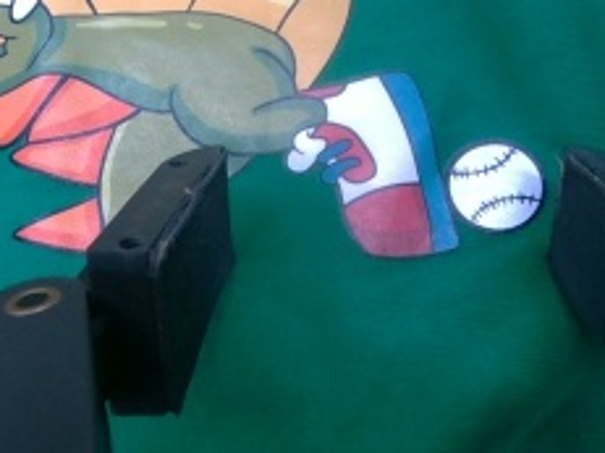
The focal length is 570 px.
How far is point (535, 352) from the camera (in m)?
0.103
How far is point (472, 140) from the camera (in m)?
0.115
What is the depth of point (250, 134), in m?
0.116
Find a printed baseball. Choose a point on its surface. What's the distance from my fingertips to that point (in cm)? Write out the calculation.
Where the fingertips would meet: pixel (385, 181), depth: about 11.2 cm
Printed baseball: pixel (496, 184), depth: about 11.3 cm
Ahead = object depth - fingertip depth = 11.3 - 11.2 = 0.1 cm
Right of the fingertips: about 2.2 cm
Down from the fingertips: about 0.1 cm
Total distance = sqrt(ahead^2 + right^2 + down^2) = sqrt(0.1^2 + 2.2^2 + 0.1^2) = 2.2 cm
